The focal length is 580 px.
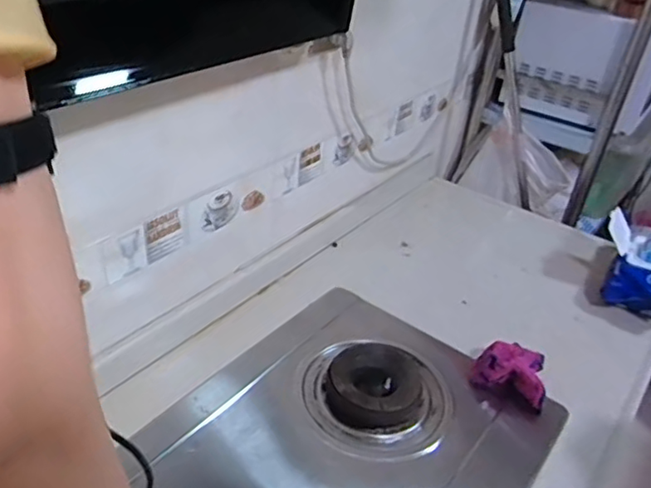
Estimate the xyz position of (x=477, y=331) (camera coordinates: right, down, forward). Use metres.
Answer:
(0.261, 0.150, 1.011)

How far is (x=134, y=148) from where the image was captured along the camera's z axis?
28.54 inches

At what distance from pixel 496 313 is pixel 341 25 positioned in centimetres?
56.3

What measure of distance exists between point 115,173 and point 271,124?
27.4 centimetres

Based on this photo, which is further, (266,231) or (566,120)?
(566,120)

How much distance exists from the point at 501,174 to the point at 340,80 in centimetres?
60.9

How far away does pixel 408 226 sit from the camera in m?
1.251

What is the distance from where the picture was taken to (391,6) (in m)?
1.360

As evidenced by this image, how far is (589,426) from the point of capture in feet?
2.763

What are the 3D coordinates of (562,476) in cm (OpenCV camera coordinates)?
(30.8, 30.3, 77.3)

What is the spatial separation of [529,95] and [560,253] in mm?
466

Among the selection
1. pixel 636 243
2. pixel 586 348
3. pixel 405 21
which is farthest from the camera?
pixel 405 21

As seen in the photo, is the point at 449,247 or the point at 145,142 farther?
the point at 449,247

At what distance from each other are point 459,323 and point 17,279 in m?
0.901

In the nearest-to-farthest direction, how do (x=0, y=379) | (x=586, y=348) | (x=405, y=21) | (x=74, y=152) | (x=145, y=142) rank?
(x=0, y=379) → (x=74, y=152) → (x=145, y=142) → (x=586, y=348) → (x=405, y=21)

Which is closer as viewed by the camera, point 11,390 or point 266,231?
point 11,390

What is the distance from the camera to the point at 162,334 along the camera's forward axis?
0.871 metres

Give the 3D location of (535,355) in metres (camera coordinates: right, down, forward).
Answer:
(0.331, 0.176, 0.932)

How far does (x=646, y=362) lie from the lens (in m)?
0.979

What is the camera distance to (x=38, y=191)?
241 millimetres

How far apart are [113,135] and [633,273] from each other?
896 mm

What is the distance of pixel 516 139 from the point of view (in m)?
1.396

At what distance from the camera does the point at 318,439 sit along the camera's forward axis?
0.780 meters
